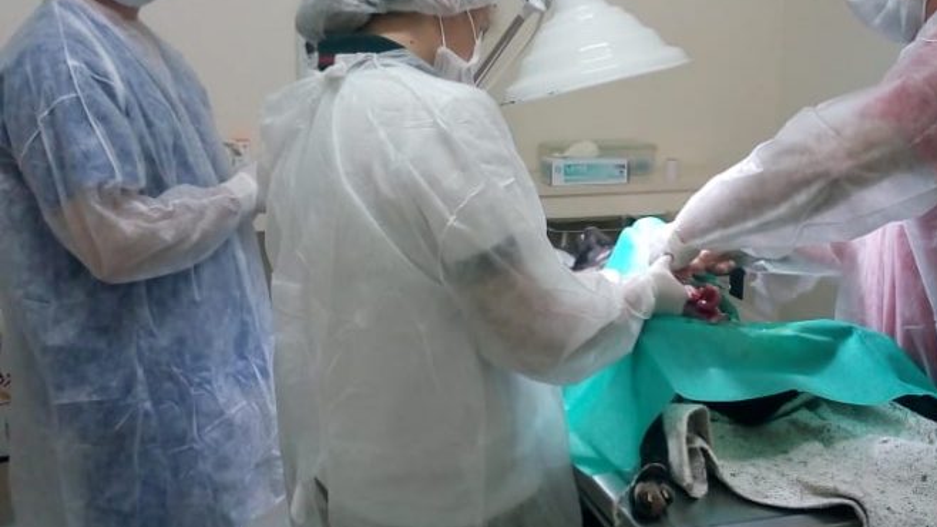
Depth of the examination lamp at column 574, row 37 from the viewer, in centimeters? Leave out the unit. 205.8
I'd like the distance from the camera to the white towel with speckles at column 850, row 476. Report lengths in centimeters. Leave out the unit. 179.5
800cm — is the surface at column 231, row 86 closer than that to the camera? Yes
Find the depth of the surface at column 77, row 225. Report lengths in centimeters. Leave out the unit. 219.8
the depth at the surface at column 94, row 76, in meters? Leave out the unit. 2.222
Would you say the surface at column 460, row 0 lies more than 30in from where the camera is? Yes
